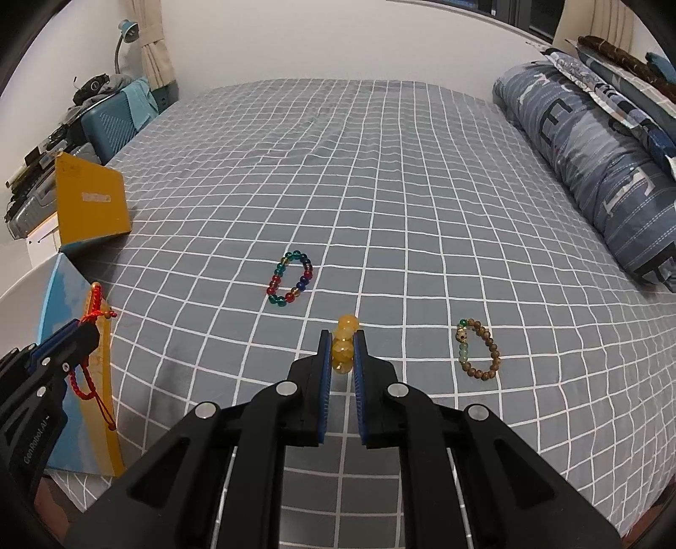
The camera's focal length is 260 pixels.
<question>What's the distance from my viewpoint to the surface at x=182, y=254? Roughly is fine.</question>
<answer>approx. 32 cm</answer>
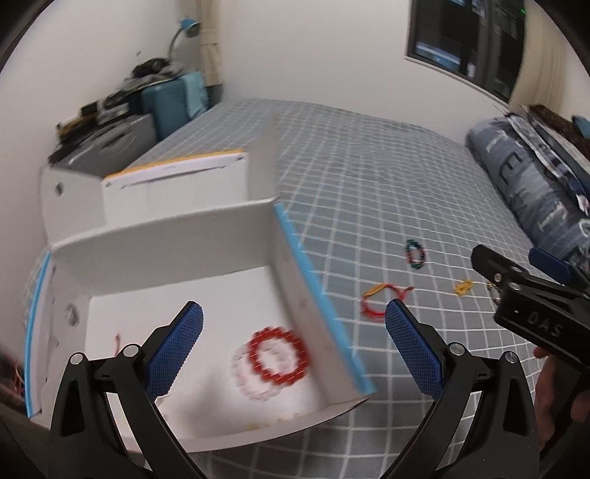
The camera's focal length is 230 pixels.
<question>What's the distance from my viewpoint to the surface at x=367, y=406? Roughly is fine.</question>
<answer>approx. 21 cm</answer>
